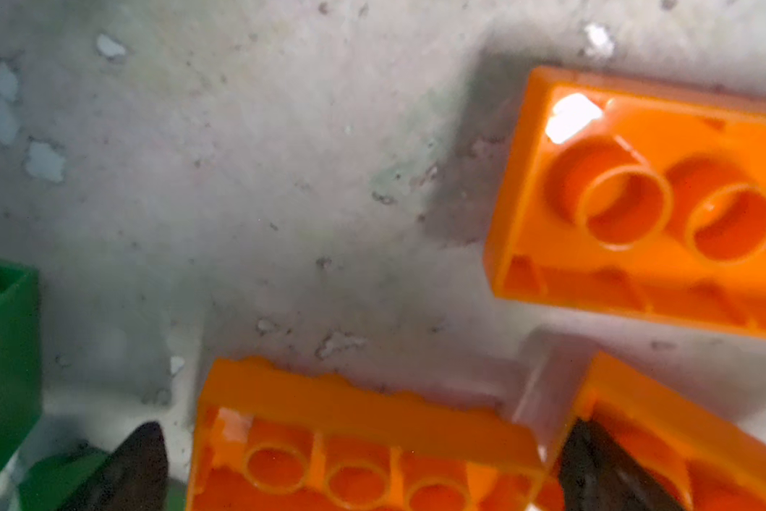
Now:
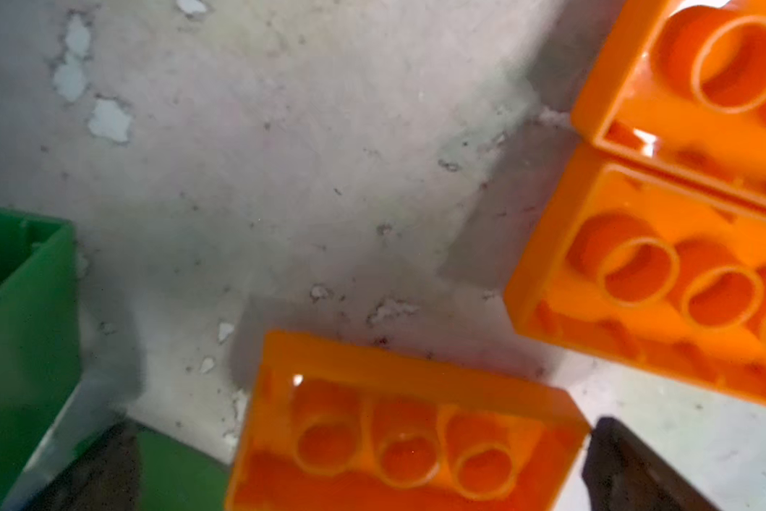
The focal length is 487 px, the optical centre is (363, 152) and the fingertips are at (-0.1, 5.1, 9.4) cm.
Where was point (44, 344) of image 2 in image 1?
[5, 386]
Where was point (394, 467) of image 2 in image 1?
[345, 490]
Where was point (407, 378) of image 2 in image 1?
[353, 413]
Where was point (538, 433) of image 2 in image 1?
[494, 474]
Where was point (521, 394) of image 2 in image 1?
[476, 437]
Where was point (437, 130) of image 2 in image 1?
[368, 164]
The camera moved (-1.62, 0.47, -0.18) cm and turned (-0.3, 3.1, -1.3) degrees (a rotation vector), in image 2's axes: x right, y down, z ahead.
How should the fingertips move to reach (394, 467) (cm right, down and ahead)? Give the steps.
Same point in image 1: (345, 490)
Lens distortion: small
With the camera's turn undone = (345, 490) rotated by (0.3, -3.1, 1.3) degrees = (311, 487)
Parallax in x = 311 - 394 = -83 px
Pixels from centre = 311 - 363 = -52 px
Depth = (focal length · move right - pixels from centre · move ahead) / parallax = (487 · (-1.62) - (-52) · (-0.18)) / (-83) = (-788.94 - 9.36) / (-83) = -798.3 / (-83) = 9.6 cm
Right of the camera ≈ 0.6 cm
Down from the camera ≈ 5.8 cm
From the fingertips = (right, down, depth) - fingertips = (0.6, 5.8, 9.6) - (-0.1, 5.1, 9.4) = (0.7, 0.7, 0.2) cm
Would the fingertips close on that exact spot? yes
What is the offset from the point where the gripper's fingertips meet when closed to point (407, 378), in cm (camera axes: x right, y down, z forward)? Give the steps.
Same point in image 1: (353, 413)
Lens distortion: small
With the camera's turn undone = (353, 413) rotated by (0.3, -3.1, 1.3) degrees = (321, 410)
Parallax in x = 321 - 407 = -86 px
Pixels from centre = 321 - 363 = -42 px
Depth = (focal length · move right - pixels from centre · move ahead) / parallax = (487 · (-1.62) - (-42) · (-0.18)) / (-86) = (-788.94 - 7.56) / (-86) = -796.5 / (-86) = 9.3 cm
Right of the camera ≈ 0.9 cm
Down from the camera ≈ 4.0 cm
From the fingertips = (right, down, depth) - fingertips = (0.9, 4.0, 9.3) - (-0.1, 5.1, 9.4) = (1.0, -1.1, -0.1) cm
Would the fingertips close on that exact spot? maybe
